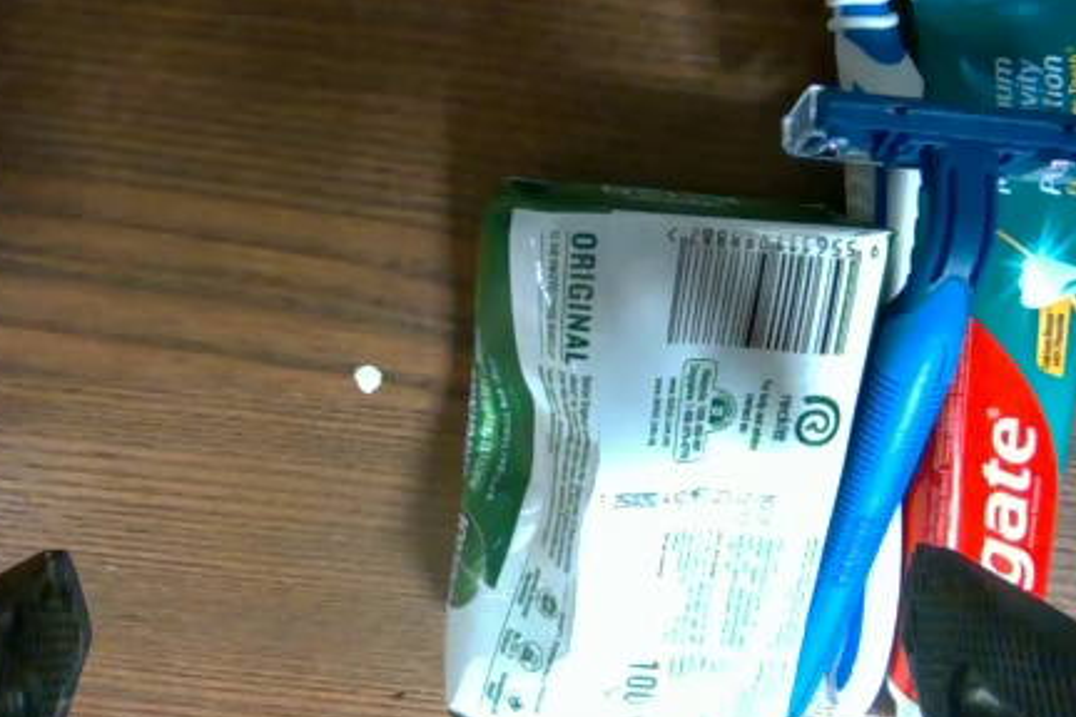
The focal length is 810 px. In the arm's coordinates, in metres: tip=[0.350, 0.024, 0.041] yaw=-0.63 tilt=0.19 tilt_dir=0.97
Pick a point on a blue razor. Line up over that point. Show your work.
Blue razor: pixel (965, 145)
Spot straight below the gripper: (475, 467)
Gap right in the picture ~ 0.066 m
Gap up in the picture ~ 0.052 m
Picture right, in the arm's axes = (cos(yaw), sin(yaw)) = (cos(-0.63), sin(-0.63)) = (0.808, -0.589)
Picture up, in the arm's axes = (-sin(yaw), cos(yaw)) = (0.589, 0.808)
Move = gap right * picture right + gap up * picture up = 0.066 * (0.808, -0.589) + 0.052 * (0.589, 0.808) = (0.084, 0.003) m
Goal = tip + move = (0.350, 0.024) + (0.084, 0.003) = (0.434, 0.027) m
Length of the move = sqrt(0.084**2 + 0.003**2) = 0.084 m
Lined up to begin with (within 0.02 m)? 0.084 >= 0.02, so no
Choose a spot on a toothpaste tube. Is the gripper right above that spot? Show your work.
Toothpaste tube: pixel (1032, 6)
Spot straight below the gripper: (475, 467)
Gap right in the picture ~ 0.083 m
Gap up in the picture ~ 0.071 m
Picture right, in the arm's axes = (cos(yaw), sin(yaw)) = (cos(-0.63), sin(-0.63)) = (0.808, -0.589)
Picture up, in the arm's axes = (-sin(yaw), cos(yaw)) = (0.589, 0.808)
Move = gap right * picture right + gap up * picture up = 0.083 * (0.808, -0.589) + 0.071 * (0.589, 0.808) = (0.109, 0.008) m
Goal = tip + move = (0.350, 0.024) + (0.109, 0.008) = (0.459, 0.032) m
Length of the move = sqrt(0.109**2 + 0.008**2) = 0.109 m
Lined up (within 0.02 m)? 0.109 >= 0.02, so no
